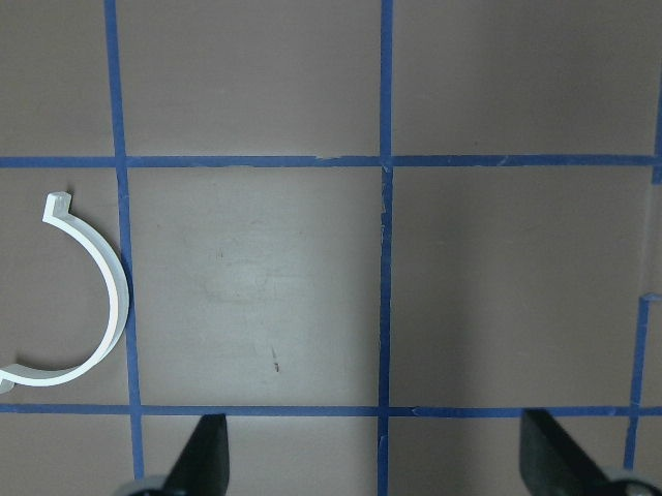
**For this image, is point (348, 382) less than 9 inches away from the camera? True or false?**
False.

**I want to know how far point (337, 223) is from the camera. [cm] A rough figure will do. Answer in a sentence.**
From the viewpoint of this photo, point (337, 223) is 44 centimetres away.

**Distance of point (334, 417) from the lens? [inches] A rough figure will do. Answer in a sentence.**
Along the camera's viewing axis, point (334, 417) is 18 inches out.

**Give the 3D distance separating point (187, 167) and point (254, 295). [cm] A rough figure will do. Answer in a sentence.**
As the crow flies, point (187, 167) to point (254, 295) is 13 centimetres.

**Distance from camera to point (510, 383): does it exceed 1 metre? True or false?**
False.

